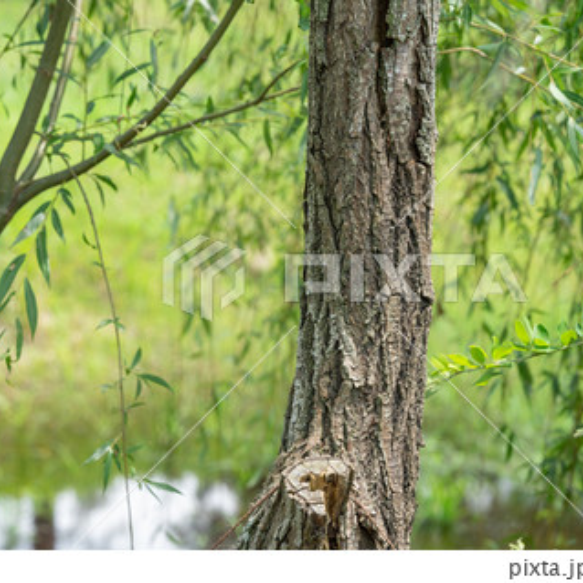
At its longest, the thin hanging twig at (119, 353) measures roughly 0.59 meters.
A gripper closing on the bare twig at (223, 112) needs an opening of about 0.01 meters.
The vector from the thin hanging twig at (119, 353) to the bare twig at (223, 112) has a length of 0.41 meters.
